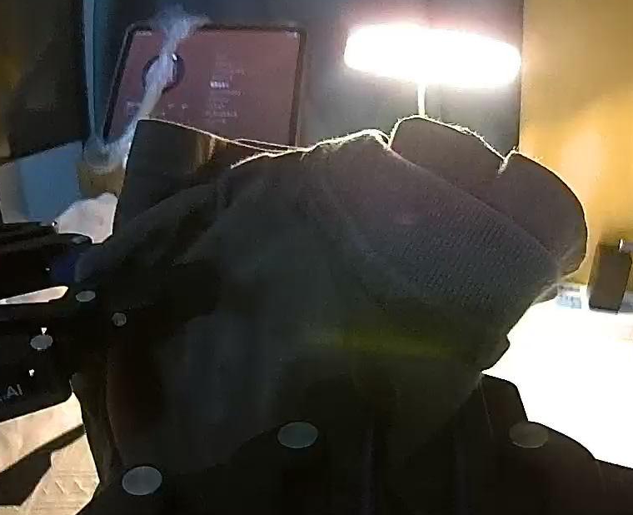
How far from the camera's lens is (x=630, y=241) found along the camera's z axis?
477 millimetres

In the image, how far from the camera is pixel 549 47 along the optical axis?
0.44m

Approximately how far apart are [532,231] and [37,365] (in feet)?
0.41

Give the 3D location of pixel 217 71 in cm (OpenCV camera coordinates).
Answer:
(-12.6, -22.2, 59.0)

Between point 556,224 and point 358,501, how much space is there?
0.193ft

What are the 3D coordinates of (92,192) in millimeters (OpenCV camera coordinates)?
(-289, -74, 610)

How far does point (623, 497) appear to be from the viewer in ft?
0.21

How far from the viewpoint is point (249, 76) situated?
23.19 inches

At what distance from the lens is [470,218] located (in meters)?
0.08

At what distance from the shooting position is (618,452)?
0.35m

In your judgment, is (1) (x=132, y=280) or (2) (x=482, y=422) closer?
(2) (x=482, y=422)

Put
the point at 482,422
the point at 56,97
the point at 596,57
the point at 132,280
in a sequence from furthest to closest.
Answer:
the point at 56,97 > the point at 596,57 > the point at 132,280 > the point at 482,422

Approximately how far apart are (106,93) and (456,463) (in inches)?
27.57

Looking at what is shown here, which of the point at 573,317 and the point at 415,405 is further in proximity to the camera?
the point at 573,317

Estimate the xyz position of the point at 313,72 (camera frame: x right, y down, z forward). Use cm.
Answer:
(-0.8, -22.8, 60.9)

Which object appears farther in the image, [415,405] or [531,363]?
[531,363]

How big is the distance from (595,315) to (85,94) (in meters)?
0.75

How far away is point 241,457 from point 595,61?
48.6 cm

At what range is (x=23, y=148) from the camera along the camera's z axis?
2.043 feet

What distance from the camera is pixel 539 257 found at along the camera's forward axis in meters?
0.08

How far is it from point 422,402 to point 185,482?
0.04 m

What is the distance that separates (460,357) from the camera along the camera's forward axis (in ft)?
0.27

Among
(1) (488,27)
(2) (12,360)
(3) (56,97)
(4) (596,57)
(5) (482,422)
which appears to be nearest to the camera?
(5) (482,422)
